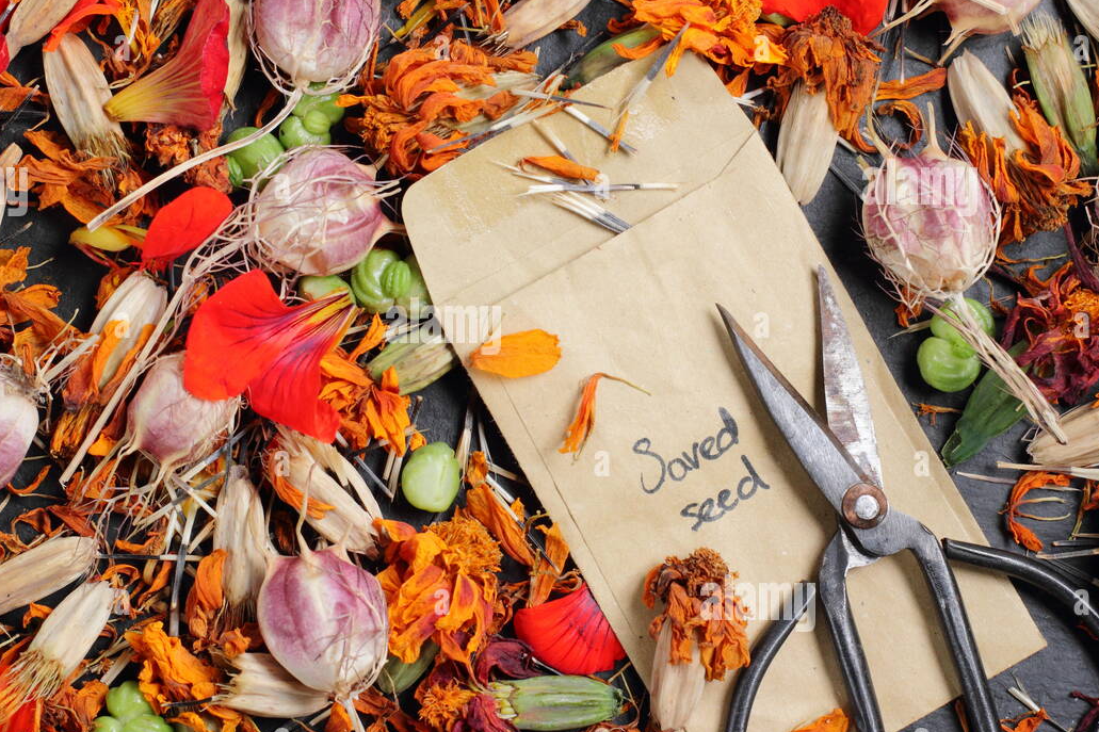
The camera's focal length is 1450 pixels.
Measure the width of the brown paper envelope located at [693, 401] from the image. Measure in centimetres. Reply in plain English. Best guess: 8cm.
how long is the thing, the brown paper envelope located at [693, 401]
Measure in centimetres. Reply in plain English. I'd put the brown paper envelope located at [693, 401] at 15cm.
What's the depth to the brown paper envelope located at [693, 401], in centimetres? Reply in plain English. Maybe 31cm.
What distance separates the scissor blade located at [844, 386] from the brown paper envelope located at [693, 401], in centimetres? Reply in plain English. ~3cm
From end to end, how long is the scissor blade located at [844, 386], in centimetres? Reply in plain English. That's around 5cm.
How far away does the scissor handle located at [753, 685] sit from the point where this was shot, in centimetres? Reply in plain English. The scissor handle located at [753, 685] sits about 29cm away.
